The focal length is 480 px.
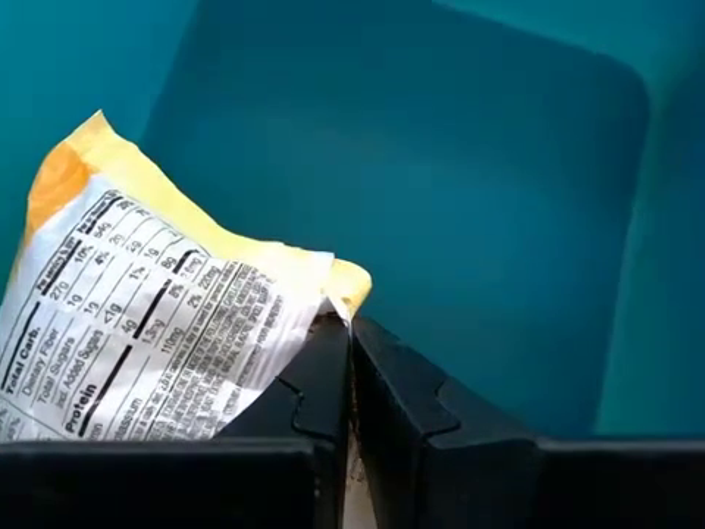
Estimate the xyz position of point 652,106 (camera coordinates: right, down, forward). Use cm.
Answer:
(10.6, -5.6, 17.8)

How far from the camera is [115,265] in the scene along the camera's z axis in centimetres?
9.6

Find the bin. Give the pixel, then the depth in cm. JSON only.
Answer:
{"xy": [461, 175], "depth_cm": 16.6}

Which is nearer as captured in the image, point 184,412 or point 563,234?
point 184,412

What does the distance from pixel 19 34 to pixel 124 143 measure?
1.34 inches

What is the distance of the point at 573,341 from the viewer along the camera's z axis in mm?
159

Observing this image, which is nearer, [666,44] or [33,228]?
[33,228]

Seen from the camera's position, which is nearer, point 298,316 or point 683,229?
point 298,316

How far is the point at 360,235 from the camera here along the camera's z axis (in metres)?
0.157

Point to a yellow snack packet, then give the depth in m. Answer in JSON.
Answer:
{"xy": [138, 353], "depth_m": 0.090}

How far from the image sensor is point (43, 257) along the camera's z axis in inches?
3.84

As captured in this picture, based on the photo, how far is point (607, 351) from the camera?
159 mm

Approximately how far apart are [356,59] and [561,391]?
0.130 meters

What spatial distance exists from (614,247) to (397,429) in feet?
0.420

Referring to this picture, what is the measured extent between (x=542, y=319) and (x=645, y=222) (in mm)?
48

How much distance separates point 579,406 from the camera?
15.5 cm

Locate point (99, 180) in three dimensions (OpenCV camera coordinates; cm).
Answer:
(-5.8, -1.9, 10.5)

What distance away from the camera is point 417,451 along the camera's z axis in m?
0.065

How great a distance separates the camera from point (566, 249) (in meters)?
0.165
